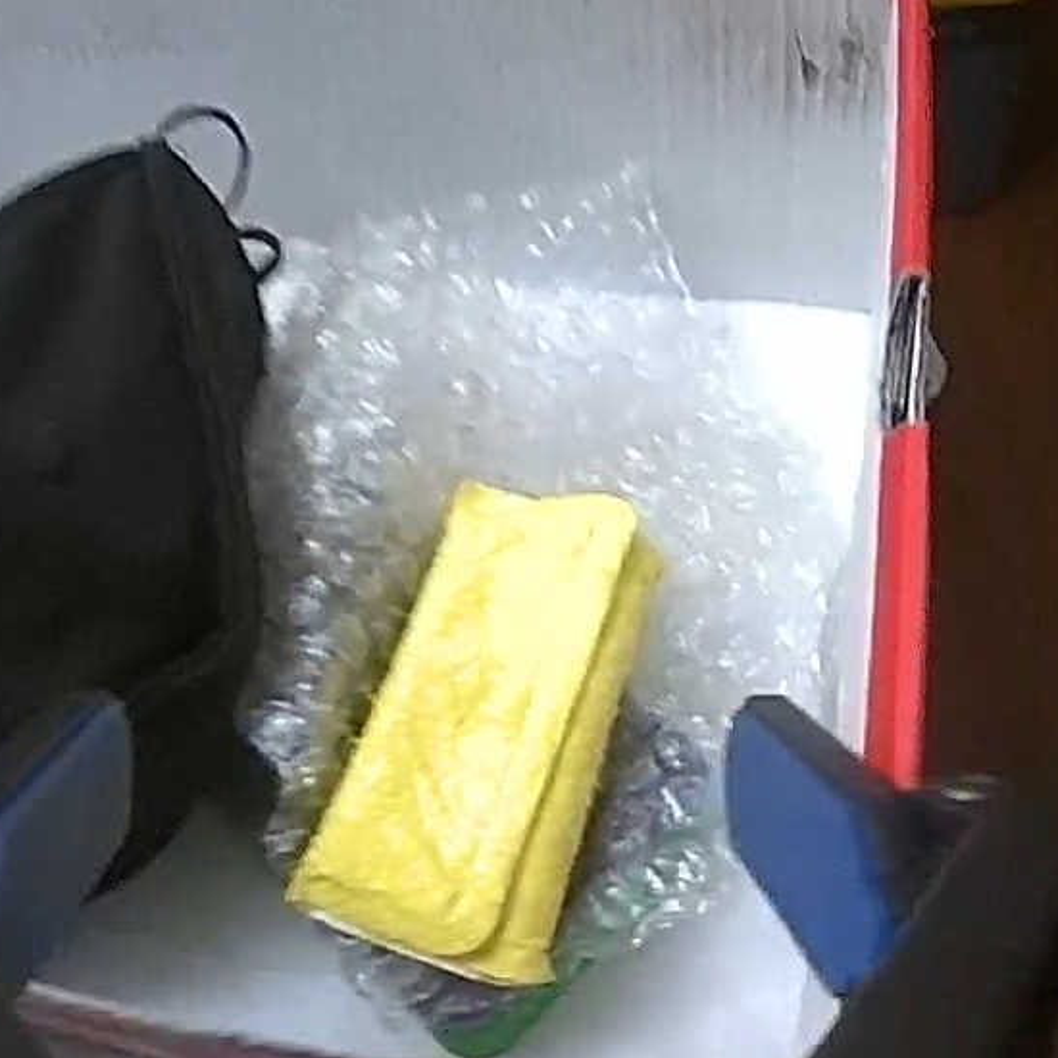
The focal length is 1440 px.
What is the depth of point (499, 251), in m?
0.35
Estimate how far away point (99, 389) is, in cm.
24.8
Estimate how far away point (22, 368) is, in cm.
25.2
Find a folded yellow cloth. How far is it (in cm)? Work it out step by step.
Pixel: (495, 728)
Endpoints: (370, 694), (609, 756)
Size in pixels = √((609 - 370)² + (756 - 694)²) = 247 px
True size ≈ 4.1 cm
Depth = focal length × true size / size in pixels = 1440 × 4.1 / 247 = 23.9 cm
